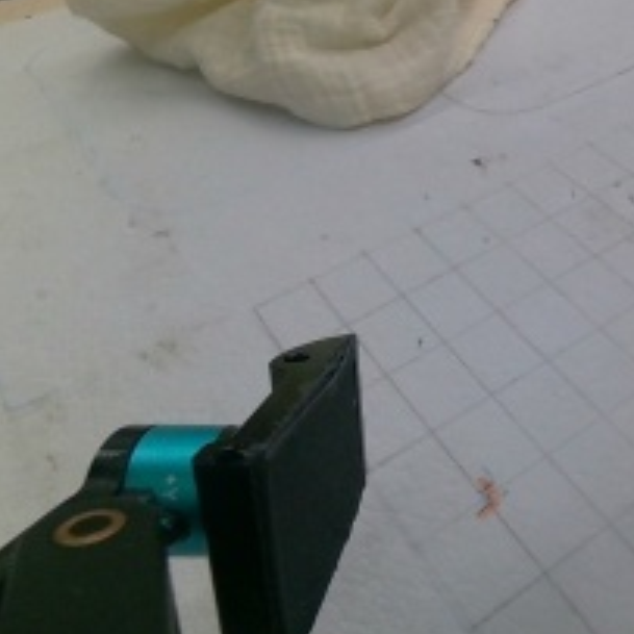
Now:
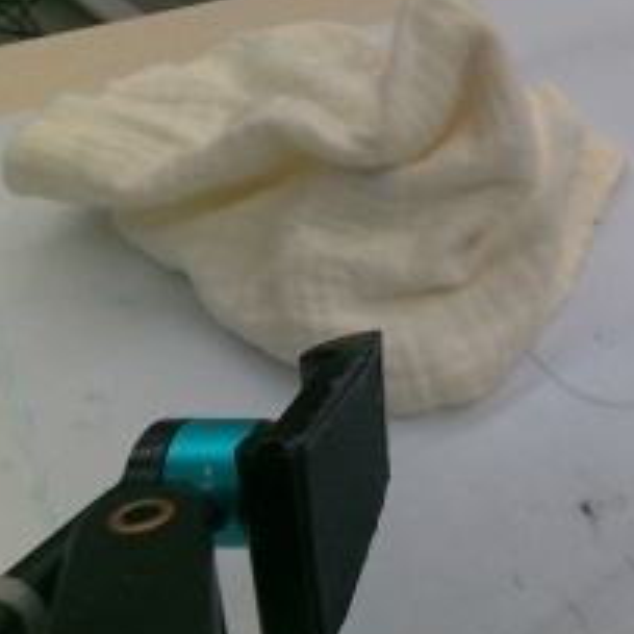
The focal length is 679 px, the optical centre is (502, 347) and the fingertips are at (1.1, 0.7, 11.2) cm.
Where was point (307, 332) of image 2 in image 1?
[274, 69]
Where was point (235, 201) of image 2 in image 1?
[223, 5]
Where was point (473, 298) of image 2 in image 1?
[392, 46]
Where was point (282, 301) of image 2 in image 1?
[258, 52]
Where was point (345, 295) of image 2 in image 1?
[299, 41]
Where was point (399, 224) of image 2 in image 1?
out of view
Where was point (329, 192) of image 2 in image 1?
out of view
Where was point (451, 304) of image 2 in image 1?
[376, 50]
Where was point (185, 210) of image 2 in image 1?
[189, 15]
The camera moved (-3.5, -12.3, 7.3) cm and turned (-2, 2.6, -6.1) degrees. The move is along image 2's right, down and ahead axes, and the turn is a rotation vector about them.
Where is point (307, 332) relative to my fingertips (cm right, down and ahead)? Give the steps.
In image 1: (274, 69)
Lens distortion: small
Without the rotation = (274, 69) rotated by (2, -2.6, 6.1) degrees = (269, 11)
Parallax in y = 11 - 332 = -321 px
Pixels from centre = 11 - 347 = -336 px
Depth = (focal length × move down - pixels from centre × move ahead) / parallax = (679 × (-12.3) - (-336) × 7.3) / (-321) = (-8351.7 - (-2452.8)) / (-321) = -5898.9 / (-321) = 18.4 cm
Right of the camera = (x - centre x) × depth / focal length = (307 - 502) × 18.4 / 679 = -5.3 cm
Down from the camera = (y - centre y) × depth / focal length = (332 - 347) × 18.4 / 679 = -0.4 cm
From the fingertips = (right, down, depth) - fingertips = (-5.3, -0.4, 18.4) - (1.1, 0.7, 11.2) = (-6.4, -1.1, 7.2) cm
Would the fingertips close on that exact spot? no
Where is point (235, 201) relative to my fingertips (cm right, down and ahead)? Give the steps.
In image 1: (223, 5)
Lens distortion: small
Without the rotation = (223, 5) rotated by (2, -2.6, 6.1) degrees = (222, -63)
Parallax in y = -63 - 201 = -264 px
Pixels from centre = -63 - 347 = -410 px
Depth = (focal length × move down - pixels from centre × move ahead) / parallax = (679 × (-12.3) - (-410) × 7.3) / (-264) = (-8351.7 - (-2993)) / (-264) = -5358.7 / (-264) = 20.3 cm
Right of the camera = (x - centre x) × depth / focal length = (235 - 502) × 20.3 / 679 = -8.0 cm
Down from the camera = (y - centre y) × depth / focal length = (201 - 347) × 20.3 / 679 = -4.4 cm
From the fingertips = (right, down, depth) - fingertips = (-8.0, -4.4, 20.3) - (1.1, 0.7, 11.2) = (-9.1, -5.1, 9.1) cm
Would the fingertips close on that exact spot? no
